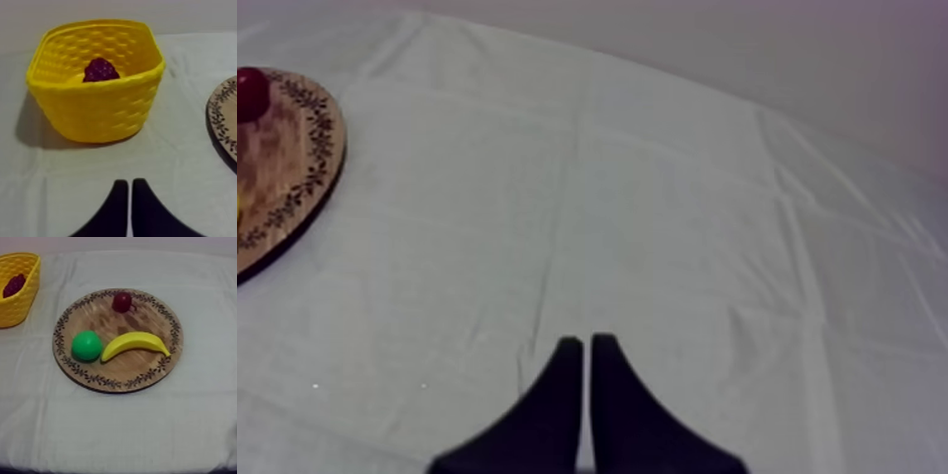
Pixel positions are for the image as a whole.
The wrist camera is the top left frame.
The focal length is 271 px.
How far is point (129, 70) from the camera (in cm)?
53.3
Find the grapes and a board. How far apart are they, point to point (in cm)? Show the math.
Grapes: pixel (100, 69), depth ≈ 45.9 cm
Board: pixel (236, 104), depth ≈ 45.5 cm
Gap across the image ≈ 25.1 cm
Depth gap = 45.9 - 45.5 = 0.4 cm
Straight-line distance = √(gap across the image² + depth gap²) = √(25.1² + 0.4²) = 25.1 cm
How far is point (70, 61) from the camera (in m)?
0.519
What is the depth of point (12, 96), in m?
0.510
